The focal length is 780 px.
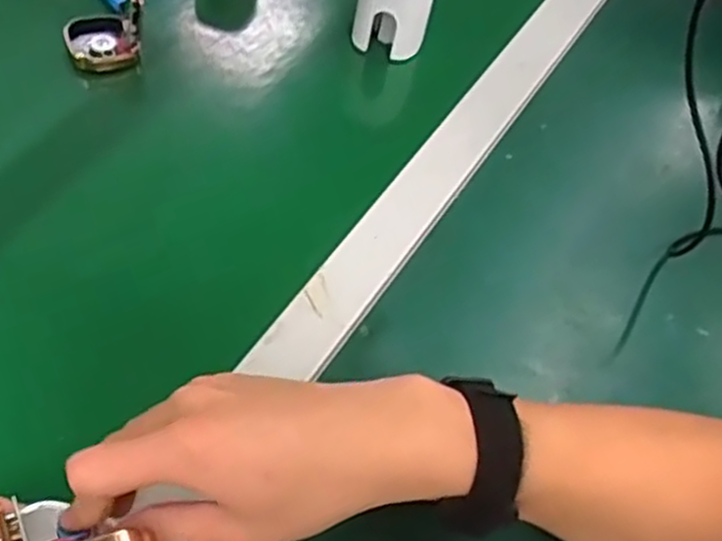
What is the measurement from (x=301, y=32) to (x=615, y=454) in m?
0.448

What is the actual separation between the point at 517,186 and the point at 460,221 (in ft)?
0.218

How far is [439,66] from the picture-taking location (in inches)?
28.74

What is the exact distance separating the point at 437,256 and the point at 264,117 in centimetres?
18.5

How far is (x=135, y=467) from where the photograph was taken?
0.285 meters

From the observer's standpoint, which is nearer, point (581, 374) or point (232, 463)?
point (232, 463)

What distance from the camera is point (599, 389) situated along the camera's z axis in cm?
48.7

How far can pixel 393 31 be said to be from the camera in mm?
657

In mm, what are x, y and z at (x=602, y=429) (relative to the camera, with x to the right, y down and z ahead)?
(104, 71, 357)

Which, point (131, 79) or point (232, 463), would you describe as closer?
point (232, 463)

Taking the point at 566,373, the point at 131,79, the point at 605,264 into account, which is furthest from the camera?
the point at 131,79

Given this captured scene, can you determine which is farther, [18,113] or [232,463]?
[18,113]

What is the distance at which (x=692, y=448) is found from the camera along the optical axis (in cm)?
36.3

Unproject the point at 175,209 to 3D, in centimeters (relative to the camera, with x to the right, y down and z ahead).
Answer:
(-13.4, -4.3, 55.1)

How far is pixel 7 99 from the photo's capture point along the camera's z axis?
1.883 ft

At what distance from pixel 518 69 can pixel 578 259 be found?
175mm

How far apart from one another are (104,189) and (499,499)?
352 millimetres

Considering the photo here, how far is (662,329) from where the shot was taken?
0.521m

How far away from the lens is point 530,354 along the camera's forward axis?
501 millimetres

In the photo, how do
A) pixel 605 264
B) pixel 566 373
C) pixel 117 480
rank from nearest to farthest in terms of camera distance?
1. pixel 117 480
2. pixel 566 373
3. pixel 605 264

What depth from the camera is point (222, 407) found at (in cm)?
30.5

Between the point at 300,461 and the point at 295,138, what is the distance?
1.200ft

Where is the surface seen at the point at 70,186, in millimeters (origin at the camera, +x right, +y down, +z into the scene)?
(-204, -59, 533)
